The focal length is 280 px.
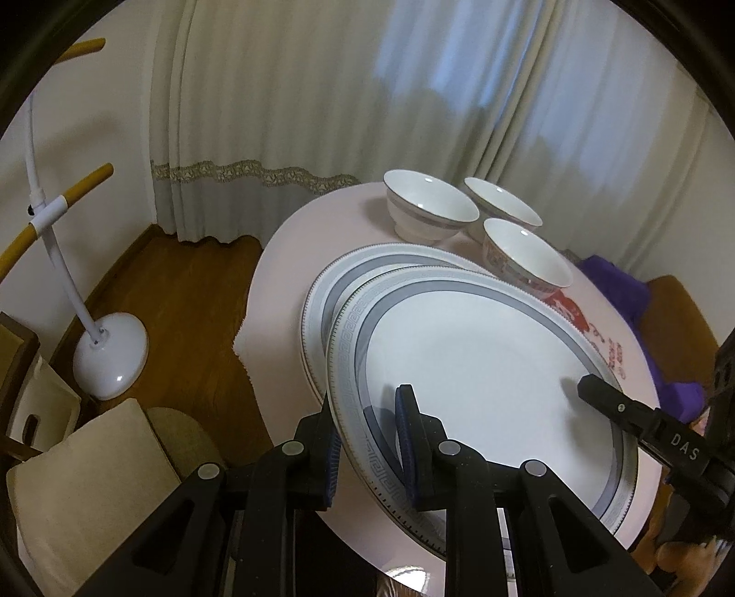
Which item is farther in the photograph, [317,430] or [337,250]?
[337,250]

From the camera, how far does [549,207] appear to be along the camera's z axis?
0.924 meters

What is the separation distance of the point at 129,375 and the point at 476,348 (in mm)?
1058

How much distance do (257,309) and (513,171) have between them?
3.404 ft

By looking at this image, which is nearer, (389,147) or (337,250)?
(337,250)

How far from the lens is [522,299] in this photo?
0.185m

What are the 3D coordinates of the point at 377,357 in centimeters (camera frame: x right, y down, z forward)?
(0.5, 1.5, 13.6)

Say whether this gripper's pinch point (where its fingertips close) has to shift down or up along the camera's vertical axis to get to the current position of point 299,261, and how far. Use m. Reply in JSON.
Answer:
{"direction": "up", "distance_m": 0.086}

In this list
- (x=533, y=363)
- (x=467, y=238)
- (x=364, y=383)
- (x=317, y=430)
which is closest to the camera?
(x=317, y=430)

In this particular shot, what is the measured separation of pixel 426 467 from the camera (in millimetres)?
71

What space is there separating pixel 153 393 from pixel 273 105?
3.339 feet

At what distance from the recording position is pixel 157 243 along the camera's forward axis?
1.139m

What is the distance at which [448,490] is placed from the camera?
0.212 ft

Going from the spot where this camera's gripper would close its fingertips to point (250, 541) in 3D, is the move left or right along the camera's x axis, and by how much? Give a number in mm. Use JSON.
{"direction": "left", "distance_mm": 24}

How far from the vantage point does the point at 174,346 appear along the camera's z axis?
0.874 m

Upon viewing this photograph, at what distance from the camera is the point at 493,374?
0.524ft

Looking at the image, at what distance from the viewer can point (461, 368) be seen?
15.7 cm

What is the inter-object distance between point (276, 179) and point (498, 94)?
0.822 meters

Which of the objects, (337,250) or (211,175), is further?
(211,175)

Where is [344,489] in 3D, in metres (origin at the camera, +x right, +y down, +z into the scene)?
(-0.011, 0.080, 0.126)

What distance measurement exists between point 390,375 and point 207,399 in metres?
0.862

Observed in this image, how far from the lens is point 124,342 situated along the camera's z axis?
795 mm

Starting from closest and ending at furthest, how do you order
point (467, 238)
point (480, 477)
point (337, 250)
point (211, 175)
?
point (480, 477), point (337, 250), point (467, 238), point (211, 175)

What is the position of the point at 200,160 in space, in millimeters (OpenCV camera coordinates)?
(-615, -612, 816)

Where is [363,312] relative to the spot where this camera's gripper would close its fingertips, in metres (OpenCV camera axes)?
(-0.001, -0.041, 0.009)

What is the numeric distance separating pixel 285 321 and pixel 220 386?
793mm

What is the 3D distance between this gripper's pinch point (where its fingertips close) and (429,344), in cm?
5.1
